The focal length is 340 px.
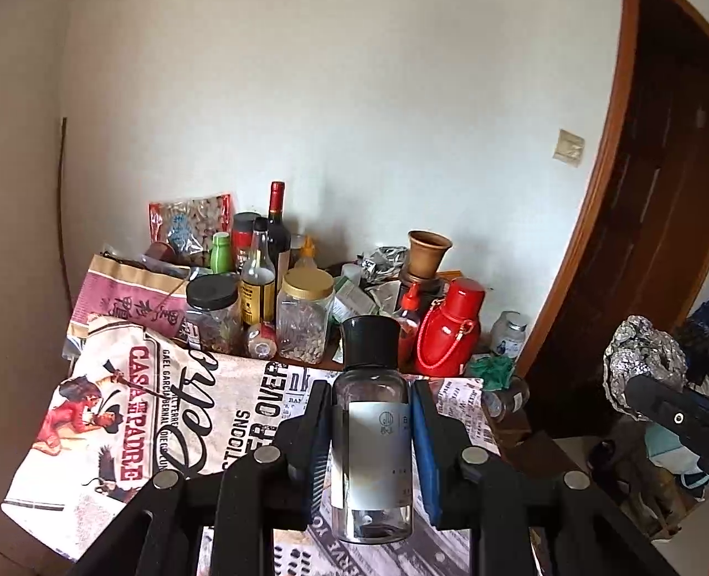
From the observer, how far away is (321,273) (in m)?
0.616

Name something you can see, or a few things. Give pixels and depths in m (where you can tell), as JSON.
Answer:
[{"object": "red flask", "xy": [453, 330], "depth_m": 0.554}, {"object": "dark wooden door", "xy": [664, 258]}, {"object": "clay pot", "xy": [426, 251], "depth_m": 0.611}, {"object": "small clear bottle", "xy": [371, 446]}, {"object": "newspaper-print cloth", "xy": [150, 424], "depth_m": 0.432}]

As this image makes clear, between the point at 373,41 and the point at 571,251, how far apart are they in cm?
77.5

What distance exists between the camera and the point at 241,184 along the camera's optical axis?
77.8 cm

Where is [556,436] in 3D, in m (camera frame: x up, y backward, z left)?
(-0.771, -1.430, -1.055)

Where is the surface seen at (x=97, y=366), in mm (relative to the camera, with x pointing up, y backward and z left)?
(-127, -450, 443)

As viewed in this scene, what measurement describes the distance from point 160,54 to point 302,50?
0.369 meters

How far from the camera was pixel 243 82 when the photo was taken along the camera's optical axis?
0.656 metres

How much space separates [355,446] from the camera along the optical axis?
0.101 meters

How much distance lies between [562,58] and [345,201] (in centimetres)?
68.9

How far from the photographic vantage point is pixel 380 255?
2.739 ft

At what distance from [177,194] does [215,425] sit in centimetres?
60.2

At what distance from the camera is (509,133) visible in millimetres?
712

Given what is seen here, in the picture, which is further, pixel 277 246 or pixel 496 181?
pixel 496 181

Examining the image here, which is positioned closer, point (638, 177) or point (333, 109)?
point (333, 109)

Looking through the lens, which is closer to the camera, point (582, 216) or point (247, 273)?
point (247, 273)

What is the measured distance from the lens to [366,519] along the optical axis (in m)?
0.097

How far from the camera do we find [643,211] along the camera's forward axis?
1173 millimetres
